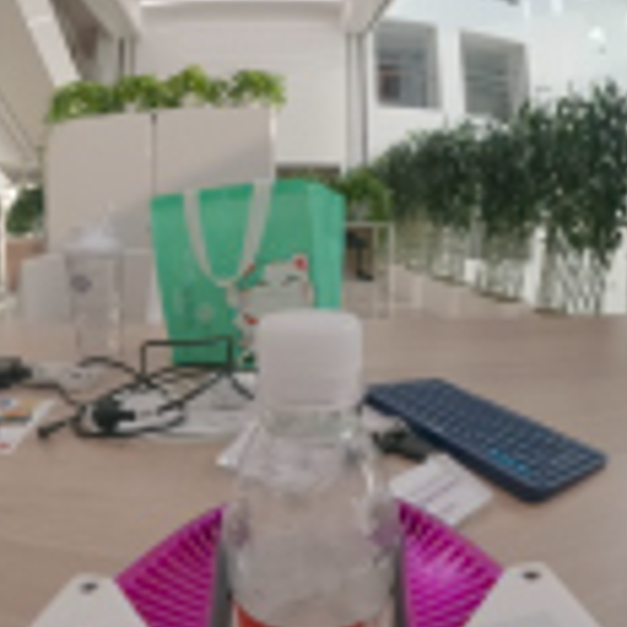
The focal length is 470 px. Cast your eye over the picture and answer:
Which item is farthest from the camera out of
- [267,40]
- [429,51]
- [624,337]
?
[267,40]

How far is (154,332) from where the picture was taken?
890mm

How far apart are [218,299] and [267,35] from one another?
27.355ft

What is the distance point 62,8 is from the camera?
558.3 centimetres

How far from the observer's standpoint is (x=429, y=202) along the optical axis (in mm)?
4479

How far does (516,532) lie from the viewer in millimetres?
281

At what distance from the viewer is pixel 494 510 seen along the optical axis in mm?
311

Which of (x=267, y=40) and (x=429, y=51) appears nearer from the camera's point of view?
(x=429, y=51)

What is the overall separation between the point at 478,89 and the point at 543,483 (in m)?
7.421

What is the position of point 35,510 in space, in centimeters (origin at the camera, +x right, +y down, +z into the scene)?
(-20.8, 14.6, 28.5)

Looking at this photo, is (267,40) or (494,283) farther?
(267,40)

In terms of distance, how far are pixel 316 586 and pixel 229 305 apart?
536 mm

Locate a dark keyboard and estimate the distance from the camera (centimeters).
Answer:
(489, 435), 41.4 centimeters

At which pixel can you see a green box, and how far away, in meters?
(240, 251), 0.608 meters

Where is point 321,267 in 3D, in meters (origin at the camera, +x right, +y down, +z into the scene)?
(0.011, -0.063, 0.640)

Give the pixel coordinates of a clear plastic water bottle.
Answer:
[305, 537]

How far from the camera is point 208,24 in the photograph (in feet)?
23.589

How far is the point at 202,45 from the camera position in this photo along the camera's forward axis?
726.2 centimetres

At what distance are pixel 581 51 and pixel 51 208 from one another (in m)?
6.294

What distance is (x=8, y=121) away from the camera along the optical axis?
4.919 metres
